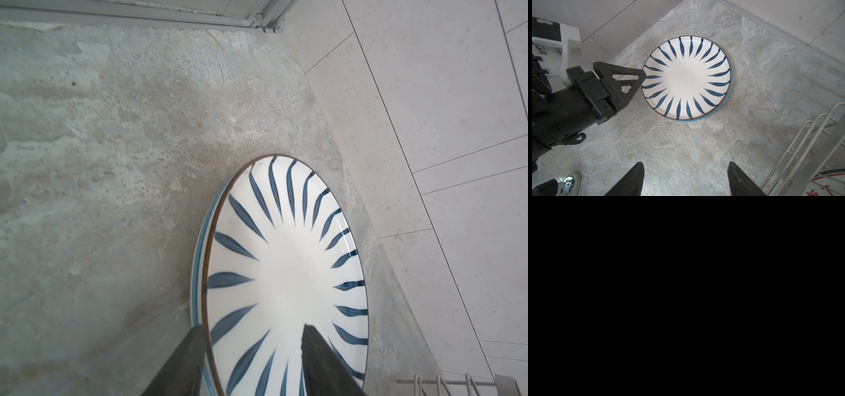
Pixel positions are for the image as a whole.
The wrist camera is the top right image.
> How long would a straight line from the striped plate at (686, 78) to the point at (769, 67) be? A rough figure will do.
roughly 0.19 m
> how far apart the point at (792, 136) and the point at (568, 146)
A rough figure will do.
roughly 0.50 m
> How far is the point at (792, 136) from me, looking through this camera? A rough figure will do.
roughly 0.20 m
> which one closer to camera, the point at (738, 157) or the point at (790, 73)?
the point at (738, 157)
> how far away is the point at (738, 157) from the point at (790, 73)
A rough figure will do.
roughly 0.21 m
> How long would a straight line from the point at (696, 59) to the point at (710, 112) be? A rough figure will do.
roughly 0.13 m
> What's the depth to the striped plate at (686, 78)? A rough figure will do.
roughly 0.26 m
